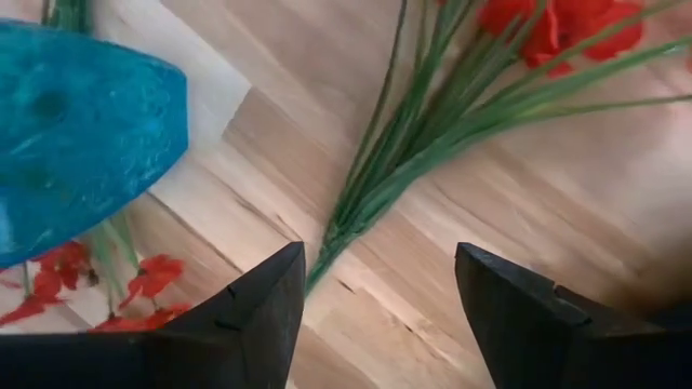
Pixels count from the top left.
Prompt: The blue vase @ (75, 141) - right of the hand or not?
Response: no

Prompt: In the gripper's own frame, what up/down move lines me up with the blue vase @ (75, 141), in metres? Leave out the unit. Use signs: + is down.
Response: -0.034

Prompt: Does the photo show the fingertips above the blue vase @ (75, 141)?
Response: no

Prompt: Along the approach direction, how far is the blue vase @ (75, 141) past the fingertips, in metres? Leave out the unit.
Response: 0.010

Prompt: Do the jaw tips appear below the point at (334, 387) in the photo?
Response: no

